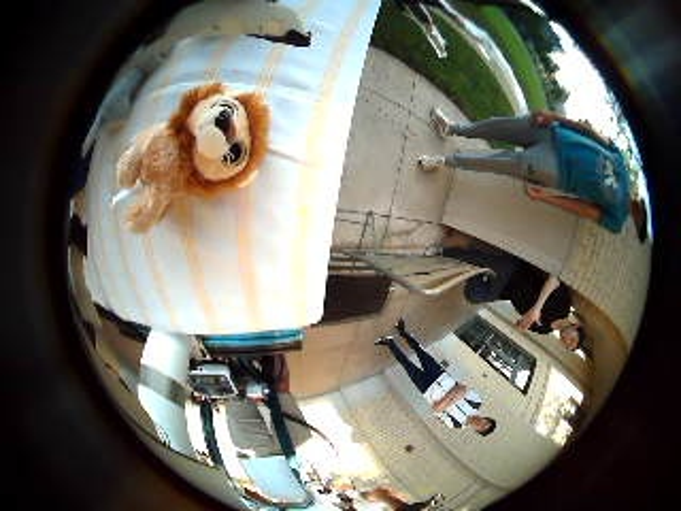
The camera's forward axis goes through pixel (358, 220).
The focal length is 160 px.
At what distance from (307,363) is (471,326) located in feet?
16.047

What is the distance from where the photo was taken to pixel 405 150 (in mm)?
1048

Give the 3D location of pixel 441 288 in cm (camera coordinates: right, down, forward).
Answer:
(13.1, 7.9, 21.7)

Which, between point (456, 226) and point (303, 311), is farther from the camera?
point (456, 226)

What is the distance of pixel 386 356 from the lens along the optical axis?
2.158 metres

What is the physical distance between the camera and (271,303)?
0.183 metres

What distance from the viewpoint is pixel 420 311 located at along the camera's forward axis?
2.007 meters

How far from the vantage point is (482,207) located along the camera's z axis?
3.634ft

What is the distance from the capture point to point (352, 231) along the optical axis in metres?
1.073

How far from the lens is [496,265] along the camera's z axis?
3.344ft

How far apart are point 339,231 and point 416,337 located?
8.144 ft

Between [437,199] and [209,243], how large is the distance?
5.157 ft

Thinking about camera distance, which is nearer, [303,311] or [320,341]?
[303,311]

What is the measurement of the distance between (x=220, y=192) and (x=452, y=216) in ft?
5.341

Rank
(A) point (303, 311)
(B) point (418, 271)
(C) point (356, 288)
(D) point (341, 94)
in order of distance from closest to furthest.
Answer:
(D) point (341, 94) < (A) point (303, 311) < (B) point (418, 271) < (C) point (356, 288)

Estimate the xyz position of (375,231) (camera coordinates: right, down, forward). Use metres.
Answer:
(0.150, -0.034, 1.167)

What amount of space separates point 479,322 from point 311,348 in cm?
498.7

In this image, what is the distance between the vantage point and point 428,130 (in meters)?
1.080

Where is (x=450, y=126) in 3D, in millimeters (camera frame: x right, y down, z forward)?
(779, -895, 1021)

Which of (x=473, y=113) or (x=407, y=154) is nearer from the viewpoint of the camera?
(x=407, y=154)

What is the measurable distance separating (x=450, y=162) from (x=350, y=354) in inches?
87.34

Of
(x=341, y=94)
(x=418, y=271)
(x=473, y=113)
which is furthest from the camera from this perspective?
(x=473, y=113)

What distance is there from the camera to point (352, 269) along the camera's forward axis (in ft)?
1.964
